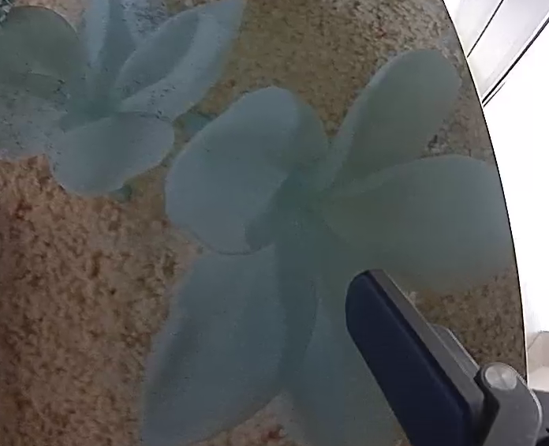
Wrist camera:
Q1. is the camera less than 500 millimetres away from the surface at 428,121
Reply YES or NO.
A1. YES

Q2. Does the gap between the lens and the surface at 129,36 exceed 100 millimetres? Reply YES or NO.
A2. YES

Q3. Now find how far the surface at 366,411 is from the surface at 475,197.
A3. Just about 122 millimetres.

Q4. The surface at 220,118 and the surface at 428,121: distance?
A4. Close to 116 millimetres.

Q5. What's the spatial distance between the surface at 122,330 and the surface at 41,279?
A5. roughly 53 millimetres

